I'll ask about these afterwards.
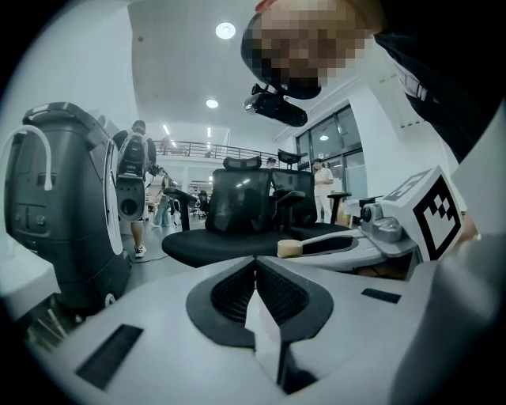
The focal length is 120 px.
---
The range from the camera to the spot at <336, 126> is 3.86 metres.
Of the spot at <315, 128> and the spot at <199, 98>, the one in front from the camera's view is the spot at <199, 98>.
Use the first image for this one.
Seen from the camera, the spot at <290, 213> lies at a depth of 0.65 metres.
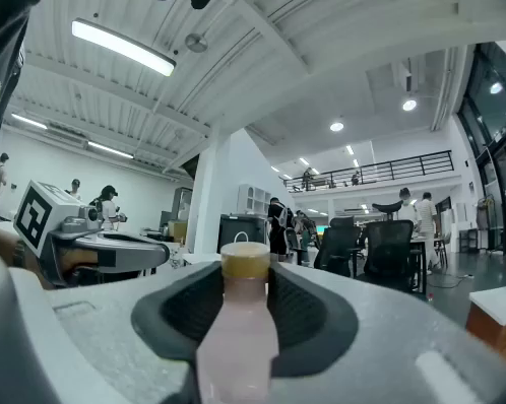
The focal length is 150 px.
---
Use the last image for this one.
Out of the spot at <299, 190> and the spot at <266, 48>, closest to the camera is the spot at <266, 48>.
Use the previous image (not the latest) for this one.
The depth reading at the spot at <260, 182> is 0.98 metres.
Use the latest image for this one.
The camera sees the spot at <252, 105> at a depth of 1.76 metres.
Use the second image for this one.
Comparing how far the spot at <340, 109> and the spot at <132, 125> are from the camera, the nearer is the spot at <132, 125>.
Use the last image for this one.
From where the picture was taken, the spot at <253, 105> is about 1.76 metres away.
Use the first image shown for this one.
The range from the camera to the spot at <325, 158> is 4.46 metres.
